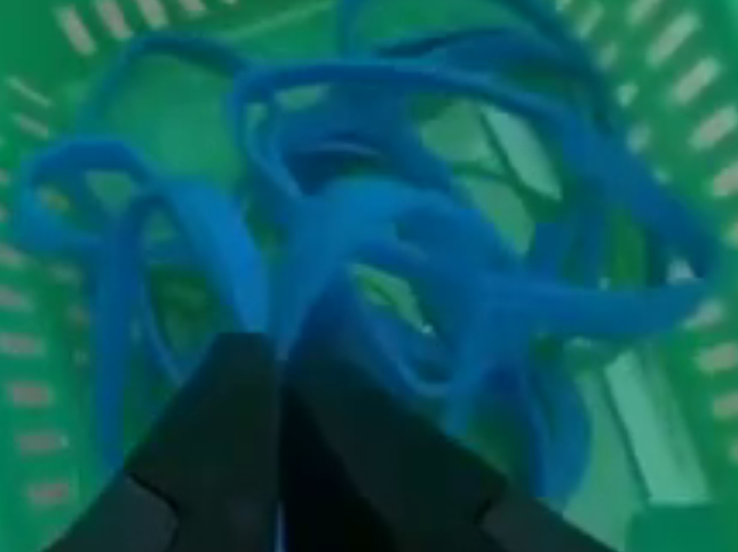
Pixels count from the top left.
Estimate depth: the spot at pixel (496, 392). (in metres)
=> As far as I can tell, the spot at pixel (496, 392) is 0.179m from the camera.
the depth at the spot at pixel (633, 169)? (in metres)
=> In this image, the depth of the spot at pixel (633, 169) is roughly 0.177m.
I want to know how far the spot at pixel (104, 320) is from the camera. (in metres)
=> The spot at pixel (104, 320) sits 0.167m from the camera.
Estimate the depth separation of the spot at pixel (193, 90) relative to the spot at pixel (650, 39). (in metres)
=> From the camera, the spot at pixel (193, 90) is more distant than the spot at pixel (650, 39) by 0.037m.
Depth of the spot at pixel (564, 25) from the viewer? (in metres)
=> The spot at pixel (564, 25) sits 0.184m from the camera.
